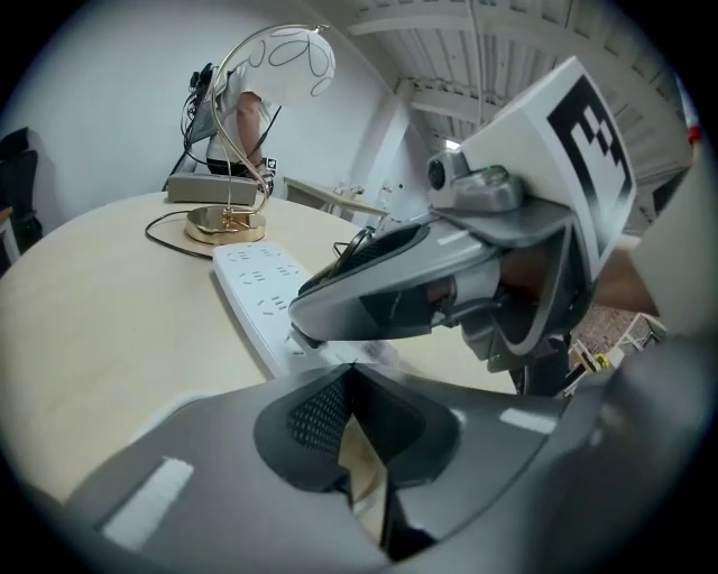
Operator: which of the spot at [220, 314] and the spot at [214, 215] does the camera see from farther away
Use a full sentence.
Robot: Of the spot at [220, 314] and the spot at [214, 215], the more remote from the camera is the spot at [214, 215].
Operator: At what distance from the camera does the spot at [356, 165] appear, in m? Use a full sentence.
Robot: The z-distance from the camera to the spot at [356, 165] is 2.5 m.
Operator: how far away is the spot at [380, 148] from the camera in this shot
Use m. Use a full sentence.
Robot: Relative to the camera, the spot at [380, 148] sits at a depth of 2.2 m.
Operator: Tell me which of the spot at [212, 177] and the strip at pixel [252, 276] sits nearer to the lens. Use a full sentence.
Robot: Checking the spot at [212, 177] against the strip at pixel [252, 276], the one with less depth is the strip at pixel [252, 276].
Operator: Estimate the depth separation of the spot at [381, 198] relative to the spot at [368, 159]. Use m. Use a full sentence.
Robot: Along the optical axis, the spot at [381, 198] is offset behind the spot at [368, 159] by 1.0 m.
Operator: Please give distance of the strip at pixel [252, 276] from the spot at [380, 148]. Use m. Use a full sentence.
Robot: The distance separating the strip at pixel [252, 276] and the spot at [380, 148] is roughly 3.0 m.
